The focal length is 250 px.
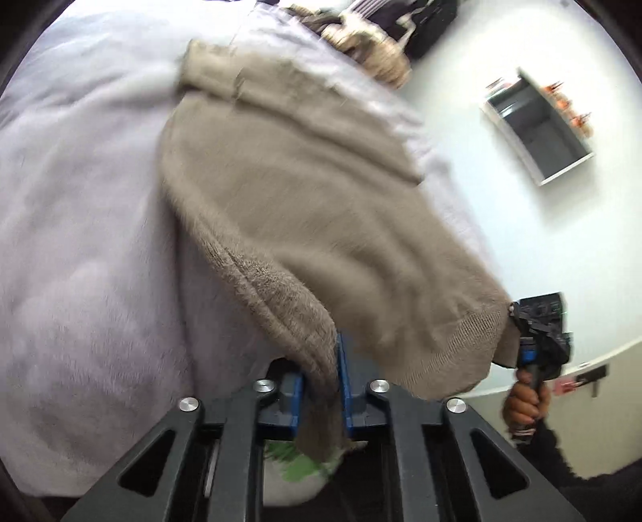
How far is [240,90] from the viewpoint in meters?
0.223

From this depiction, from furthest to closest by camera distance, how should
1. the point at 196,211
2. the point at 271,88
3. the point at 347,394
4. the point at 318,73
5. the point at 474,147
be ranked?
1. the point at 474,147
2. the point at 318,73
3. the point at 271,88
4. the point at 196,211
5. the point at 347,394

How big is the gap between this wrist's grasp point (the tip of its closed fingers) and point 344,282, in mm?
57

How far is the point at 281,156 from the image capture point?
22.2 cm

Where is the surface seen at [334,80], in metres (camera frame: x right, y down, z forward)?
(0.023, -0.429, 0.428)

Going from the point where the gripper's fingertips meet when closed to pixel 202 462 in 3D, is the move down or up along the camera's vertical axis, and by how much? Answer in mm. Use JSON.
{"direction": "down", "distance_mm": 23}

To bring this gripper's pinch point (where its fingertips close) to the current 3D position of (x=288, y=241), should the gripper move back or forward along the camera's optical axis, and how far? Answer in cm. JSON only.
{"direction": "forward", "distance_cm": 4.9}

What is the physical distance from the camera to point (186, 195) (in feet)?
0.385

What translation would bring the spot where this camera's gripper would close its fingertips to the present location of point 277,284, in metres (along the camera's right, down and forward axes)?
(-0.019, -0.030, -0.032)

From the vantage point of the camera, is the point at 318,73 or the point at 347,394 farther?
the point at 318,73

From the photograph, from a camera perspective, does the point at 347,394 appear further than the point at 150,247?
No

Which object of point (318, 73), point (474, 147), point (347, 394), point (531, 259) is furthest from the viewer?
point (474, 147)

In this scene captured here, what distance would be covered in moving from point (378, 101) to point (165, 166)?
0.592 m

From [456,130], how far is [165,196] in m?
1.681

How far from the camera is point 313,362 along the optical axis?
0.093 metres

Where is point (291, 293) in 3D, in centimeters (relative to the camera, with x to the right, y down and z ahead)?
(-1.3, 0.8, 9.9)

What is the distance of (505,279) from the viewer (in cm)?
108.4

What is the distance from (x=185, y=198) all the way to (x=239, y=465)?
0.125 metres

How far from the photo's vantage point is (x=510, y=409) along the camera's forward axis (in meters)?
0.214

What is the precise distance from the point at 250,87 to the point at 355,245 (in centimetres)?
24.4

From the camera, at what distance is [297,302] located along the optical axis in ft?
0.326

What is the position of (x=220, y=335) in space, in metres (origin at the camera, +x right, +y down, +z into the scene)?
(-0.058, 0.035, 0.126)

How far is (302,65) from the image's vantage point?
37.4 centimetres

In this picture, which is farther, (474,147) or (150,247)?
(474,147)

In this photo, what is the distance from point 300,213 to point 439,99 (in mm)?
1777

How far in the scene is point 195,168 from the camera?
0.158m

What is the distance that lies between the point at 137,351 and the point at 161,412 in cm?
3.5
